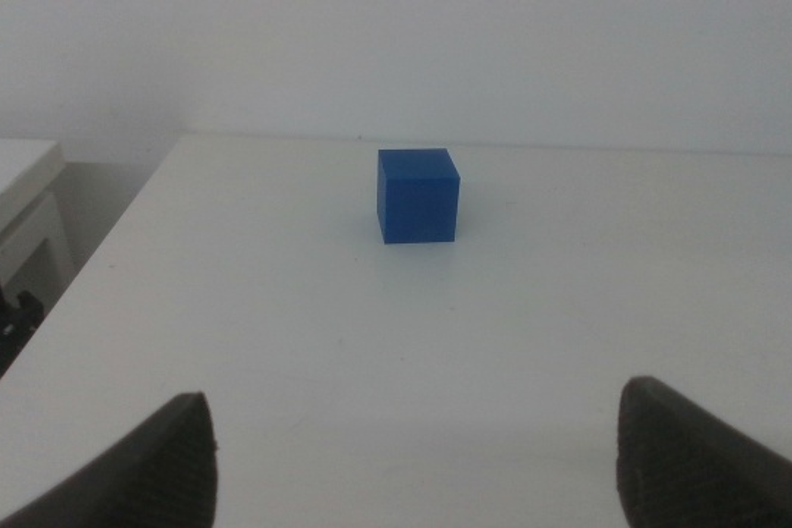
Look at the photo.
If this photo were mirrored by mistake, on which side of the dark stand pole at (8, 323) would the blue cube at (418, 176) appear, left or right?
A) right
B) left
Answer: B) left
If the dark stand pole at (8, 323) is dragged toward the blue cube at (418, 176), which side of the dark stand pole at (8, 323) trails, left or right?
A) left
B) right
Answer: A) left
